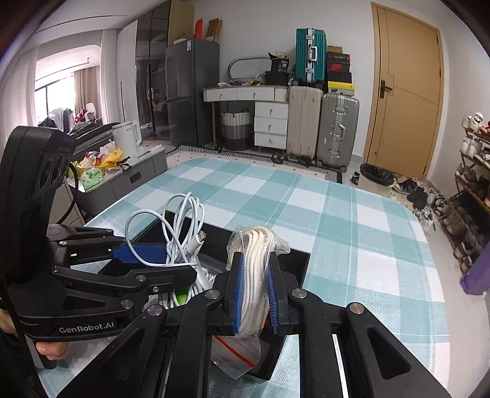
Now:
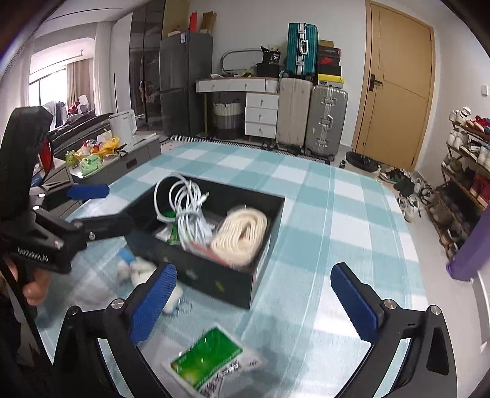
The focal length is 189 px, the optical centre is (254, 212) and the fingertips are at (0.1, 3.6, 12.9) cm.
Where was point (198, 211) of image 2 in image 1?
[194, 260]
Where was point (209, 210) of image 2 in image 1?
[209, 255]
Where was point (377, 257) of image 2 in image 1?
[405, 303]
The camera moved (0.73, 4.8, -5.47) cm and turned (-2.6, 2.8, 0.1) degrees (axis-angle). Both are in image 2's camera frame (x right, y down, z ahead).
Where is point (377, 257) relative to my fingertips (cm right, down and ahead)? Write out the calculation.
Match in image 1: (405, 303)
Lens distortion: too large to triangulate
Estimated depth ≈ 24.7 cm
Right of the camera ≈ 19.7 cm
Down from the camera ≈ 7.2 cm
Offset = (right, down, depth) − fingertips = (19.7, 7.2, 24.7) − (0.1, 3.6, 12.9) = (19.6, 3.6, 11.8) cm
Between the fingers? no
